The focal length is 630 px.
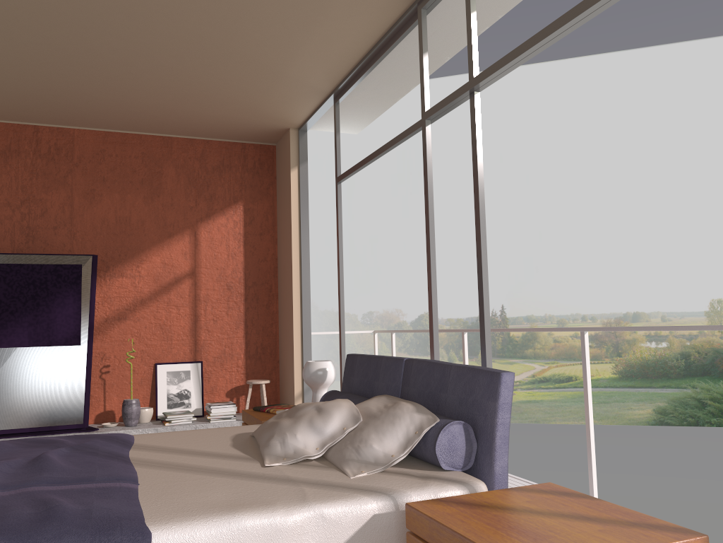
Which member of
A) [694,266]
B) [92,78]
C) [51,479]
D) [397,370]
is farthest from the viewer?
[694,266]

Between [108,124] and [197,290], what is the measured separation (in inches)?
72.3

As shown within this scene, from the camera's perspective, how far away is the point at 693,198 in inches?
809

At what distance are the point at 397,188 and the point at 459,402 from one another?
21.4 m

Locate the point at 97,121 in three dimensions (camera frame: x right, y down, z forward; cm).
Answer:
(-253, -144, 602)

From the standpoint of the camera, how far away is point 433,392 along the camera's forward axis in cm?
280

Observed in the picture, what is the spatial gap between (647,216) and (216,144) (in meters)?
18.1

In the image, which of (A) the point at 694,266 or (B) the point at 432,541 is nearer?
(B) the point at 432,541

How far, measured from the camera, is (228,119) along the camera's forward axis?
606cm

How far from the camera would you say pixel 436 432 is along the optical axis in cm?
240

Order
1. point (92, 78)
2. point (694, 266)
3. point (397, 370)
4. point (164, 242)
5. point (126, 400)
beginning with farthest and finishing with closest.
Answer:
point (694, 266) > point (164, 242) > point (126, 400) > point (92, 78) > point (397, 370)

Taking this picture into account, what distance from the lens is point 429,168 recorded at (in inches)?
150

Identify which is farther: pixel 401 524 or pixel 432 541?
pixel 401 524

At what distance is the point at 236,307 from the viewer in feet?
21.6

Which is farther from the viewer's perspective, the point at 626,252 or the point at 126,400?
the point at 626,252

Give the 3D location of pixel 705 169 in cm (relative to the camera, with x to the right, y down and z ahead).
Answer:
(1127, -334, 2051)

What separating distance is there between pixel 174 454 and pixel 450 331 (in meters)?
2.74

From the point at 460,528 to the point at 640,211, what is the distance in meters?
21.5

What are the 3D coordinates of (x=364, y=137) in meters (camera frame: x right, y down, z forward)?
(0.12, -5.18, 24.23)

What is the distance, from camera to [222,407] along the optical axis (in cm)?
594

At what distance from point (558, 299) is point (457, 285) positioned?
11.6 ft

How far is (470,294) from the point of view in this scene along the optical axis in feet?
73.9

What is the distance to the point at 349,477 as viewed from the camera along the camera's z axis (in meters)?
2.29
